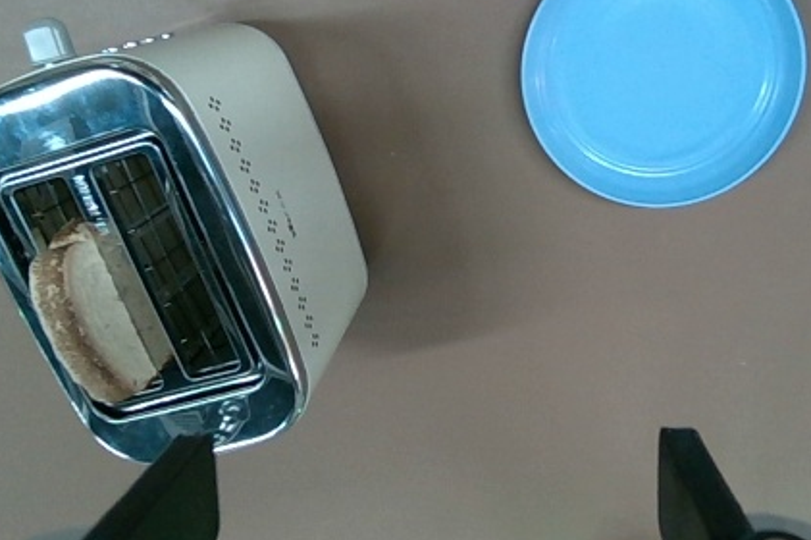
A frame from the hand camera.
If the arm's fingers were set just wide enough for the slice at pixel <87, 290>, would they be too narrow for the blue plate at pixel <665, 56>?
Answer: Yes.
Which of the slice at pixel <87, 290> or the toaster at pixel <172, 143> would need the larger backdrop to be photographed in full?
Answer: The toaster.
